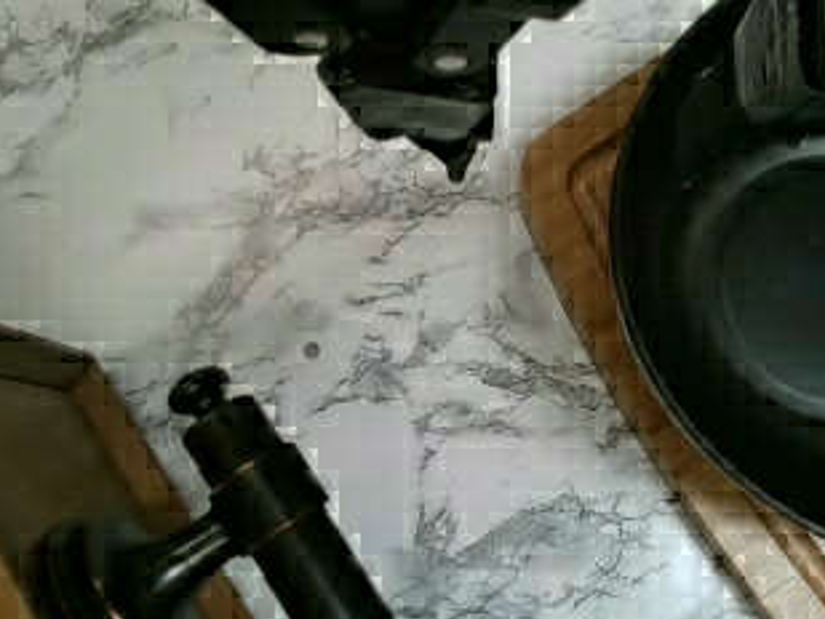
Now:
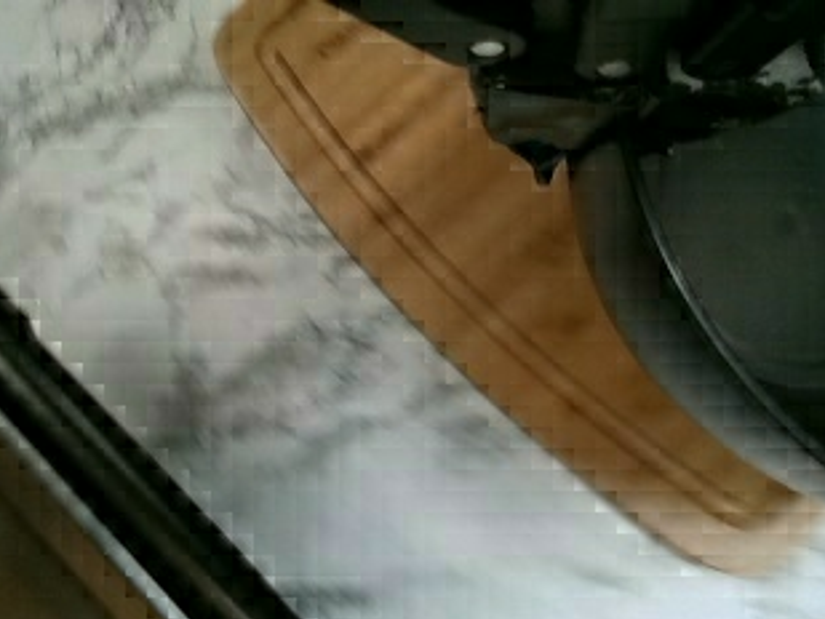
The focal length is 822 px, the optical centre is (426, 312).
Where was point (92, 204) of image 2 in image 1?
[353, 310]
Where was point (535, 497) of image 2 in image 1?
out of view
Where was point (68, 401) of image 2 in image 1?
[367, 614]
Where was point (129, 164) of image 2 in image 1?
[398, 273]
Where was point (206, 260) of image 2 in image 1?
[467, 397]
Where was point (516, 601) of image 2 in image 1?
out of view
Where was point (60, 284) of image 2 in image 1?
[305, 393]
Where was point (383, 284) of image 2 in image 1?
[676, 477]
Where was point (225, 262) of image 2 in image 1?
[487, 405]
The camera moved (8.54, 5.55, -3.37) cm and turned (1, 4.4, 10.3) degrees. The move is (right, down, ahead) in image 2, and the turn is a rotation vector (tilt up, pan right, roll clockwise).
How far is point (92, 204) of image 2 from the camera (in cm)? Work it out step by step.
Same point in image 1: (353, 310)
Lens distortion: small
With the camera's turn undone = (353, 310) rotated by (-1, -4.4, -10.3) degrees = (291, 343)
Shift in x = 291 - 92 = 199 px
Pixels from centre = 291 - 426 = -135 px
Depth = (focal length * move right - pixels from centre * move ahead) / shift = (822 * 8.54 - (-135) * (-3.37)) / 199 = (7019.88 - 454.95) / 199 = 6564.93 / 199 = 33.0 cm
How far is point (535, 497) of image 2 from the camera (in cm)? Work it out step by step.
Same point in image 1: out of view, so can't triangulate
Depth by eye ≈ 30.7 cm
